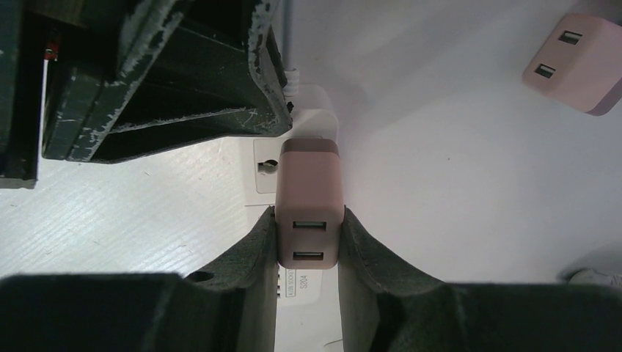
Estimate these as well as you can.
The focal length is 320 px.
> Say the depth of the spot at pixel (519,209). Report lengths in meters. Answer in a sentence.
The distance between the lens and the spot at pixel (519,209) is 0.255 meters.
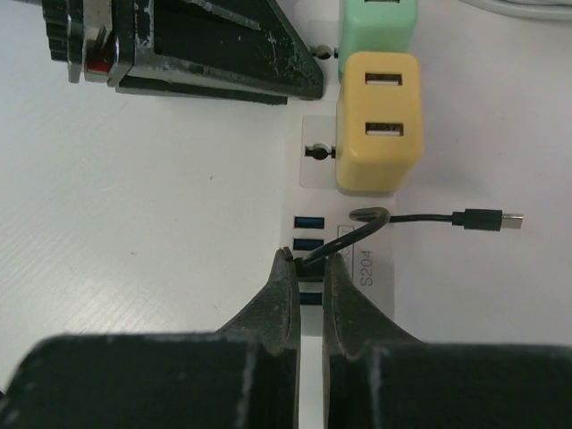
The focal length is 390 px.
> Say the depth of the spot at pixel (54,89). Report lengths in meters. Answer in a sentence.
The distance between the lens and the spot at pixel (54,89) is 0.215 meters.
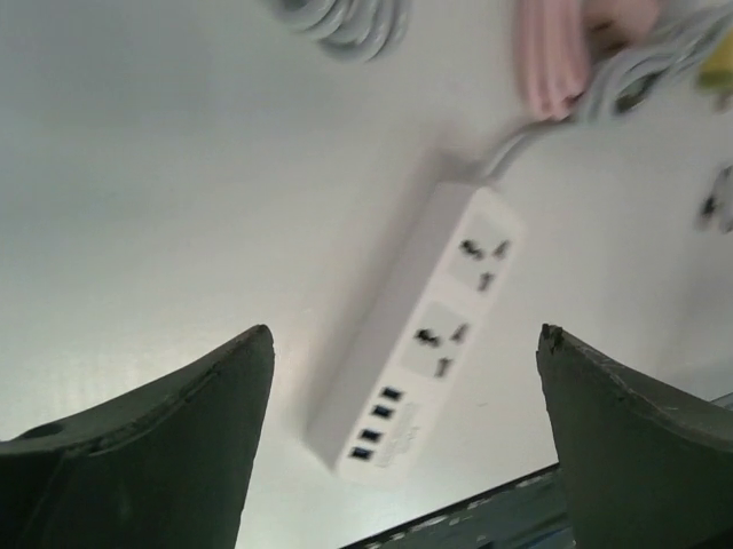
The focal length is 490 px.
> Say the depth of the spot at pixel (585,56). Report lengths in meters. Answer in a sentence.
The distance between the lens and the spot at pixel (585,56) is 0.268 meters.
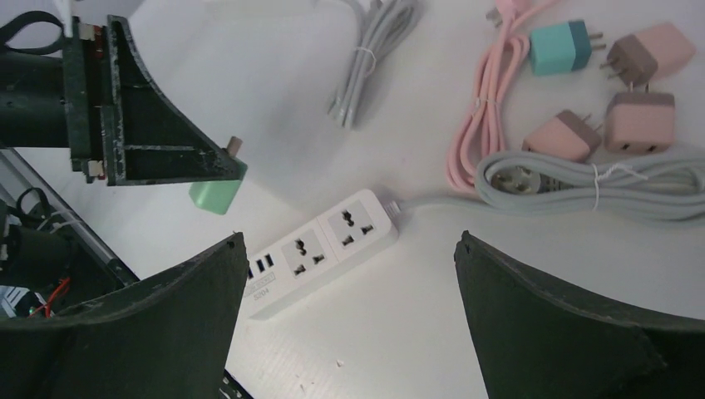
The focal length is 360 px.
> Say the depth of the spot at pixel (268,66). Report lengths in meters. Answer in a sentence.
The distance between the lens and the spot at pixel (268,66) is 0.448 meters.
